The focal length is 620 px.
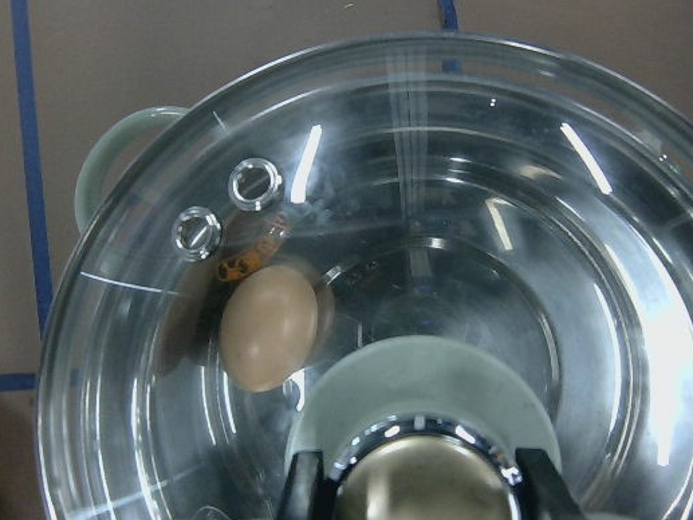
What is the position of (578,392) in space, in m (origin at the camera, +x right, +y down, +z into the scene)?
(0.101, 0.058, 0.266)

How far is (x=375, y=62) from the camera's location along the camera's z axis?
0.654 feet

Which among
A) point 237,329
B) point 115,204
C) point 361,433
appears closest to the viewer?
point 361,433

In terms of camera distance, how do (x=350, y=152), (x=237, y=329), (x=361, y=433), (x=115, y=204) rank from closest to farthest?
(x=361, y=433), (x=115, y=204), (x=350, y=152), (x=237, y=329)

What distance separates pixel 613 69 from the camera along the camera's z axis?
32.4cm

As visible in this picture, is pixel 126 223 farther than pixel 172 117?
No

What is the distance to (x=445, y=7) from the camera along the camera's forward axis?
1.094 feet

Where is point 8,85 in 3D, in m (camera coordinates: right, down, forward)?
(-0.195, -0.101, 0.365)

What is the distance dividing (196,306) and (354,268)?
7.1 centimetres

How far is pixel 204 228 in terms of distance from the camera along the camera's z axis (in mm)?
227

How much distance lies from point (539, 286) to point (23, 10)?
1.070ft

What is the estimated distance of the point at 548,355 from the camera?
0.27 metres

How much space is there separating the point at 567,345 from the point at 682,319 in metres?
0.06

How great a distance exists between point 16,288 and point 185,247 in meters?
0.19

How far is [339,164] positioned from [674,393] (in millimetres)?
151

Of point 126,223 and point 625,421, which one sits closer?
point 126,223

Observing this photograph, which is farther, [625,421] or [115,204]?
[625,421]

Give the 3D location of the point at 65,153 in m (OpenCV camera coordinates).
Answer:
(-0.161, -0.061, 0.362)

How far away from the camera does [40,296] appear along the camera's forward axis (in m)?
0.37

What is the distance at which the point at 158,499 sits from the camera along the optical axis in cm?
22.8

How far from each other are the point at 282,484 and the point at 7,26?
301mm

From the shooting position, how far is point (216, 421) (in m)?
0.26

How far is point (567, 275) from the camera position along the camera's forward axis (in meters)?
0.25
